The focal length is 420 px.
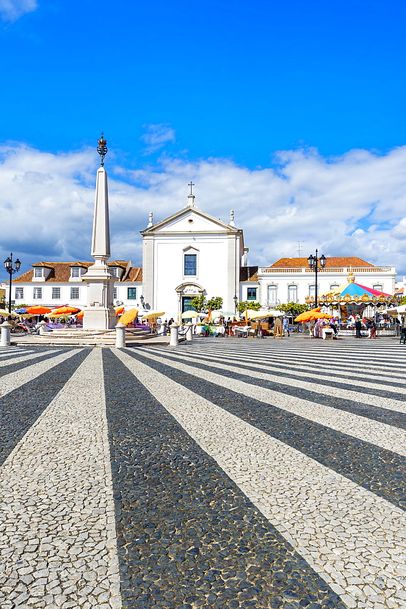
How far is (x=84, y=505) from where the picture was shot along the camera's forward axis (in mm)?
2801

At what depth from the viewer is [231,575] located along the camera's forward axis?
2098mm

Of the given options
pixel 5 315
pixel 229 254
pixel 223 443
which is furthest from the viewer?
pixel 229 254

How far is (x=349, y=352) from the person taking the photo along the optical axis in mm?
15688

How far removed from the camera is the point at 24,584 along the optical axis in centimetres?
203

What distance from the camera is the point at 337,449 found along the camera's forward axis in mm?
4000

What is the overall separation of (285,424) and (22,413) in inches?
131

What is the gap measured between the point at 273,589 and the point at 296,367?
880 cm

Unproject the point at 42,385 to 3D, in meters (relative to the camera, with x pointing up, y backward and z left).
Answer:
(-1.45, -7.47, 2.86)

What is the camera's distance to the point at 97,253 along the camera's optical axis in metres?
23.9

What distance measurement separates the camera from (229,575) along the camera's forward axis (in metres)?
2.10

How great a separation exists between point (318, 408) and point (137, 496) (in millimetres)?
3415

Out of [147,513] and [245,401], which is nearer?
[147,513]

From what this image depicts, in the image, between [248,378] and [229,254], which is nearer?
[248,378]

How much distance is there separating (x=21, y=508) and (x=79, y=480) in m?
0.52

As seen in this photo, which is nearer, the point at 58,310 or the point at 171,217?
the point at 58,310

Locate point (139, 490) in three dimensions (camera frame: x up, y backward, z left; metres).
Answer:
(-1.36, -3.06, 0.46)

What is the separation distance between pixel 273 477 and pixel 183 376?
5578mm

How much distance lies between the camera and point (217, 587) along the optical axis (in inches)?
78.9

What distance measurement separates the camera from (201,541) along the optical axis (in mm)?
2395

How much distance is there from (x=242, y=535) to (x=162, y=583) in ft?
1.98

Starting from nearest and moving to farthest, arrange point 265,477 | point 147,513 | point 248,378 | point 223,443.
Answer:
point 147,513 → point 265,477 → point 223,443 → point 248,378

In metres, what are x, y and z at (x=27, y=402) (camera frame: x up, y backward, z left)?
(-1.41, -6.00, 2.53)
